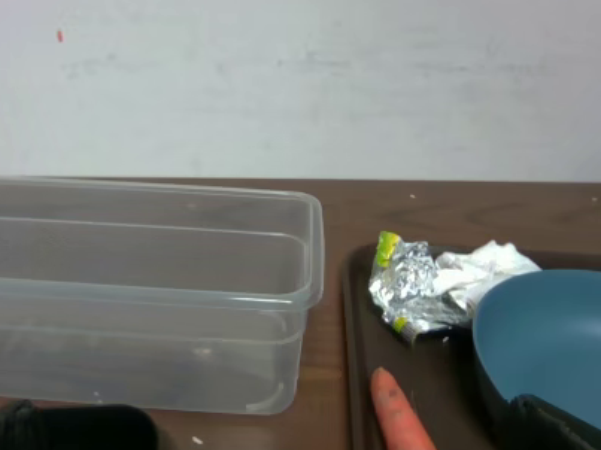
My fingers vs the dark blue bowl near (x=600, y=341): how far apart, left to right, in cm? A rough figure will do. Maybe 24 centimeters to the right.
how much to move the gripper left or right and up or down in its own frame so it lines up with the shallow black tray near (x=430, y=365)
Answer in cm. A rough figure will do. The gripper should go 11 centimeters to the right and 15 centimeters down.
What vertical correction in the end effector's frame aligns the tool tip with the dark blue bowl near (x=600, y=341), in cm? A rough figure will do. The gripper's vertical error to the dark blue bowl near (x=600, y=341), expressed in its own frame, is 14 centimeters down.
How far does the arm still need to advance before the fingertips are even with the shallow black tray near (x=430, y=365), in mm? 200 millimeters.
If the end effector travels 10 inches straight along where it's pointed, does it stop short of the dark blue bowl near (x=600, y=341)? no
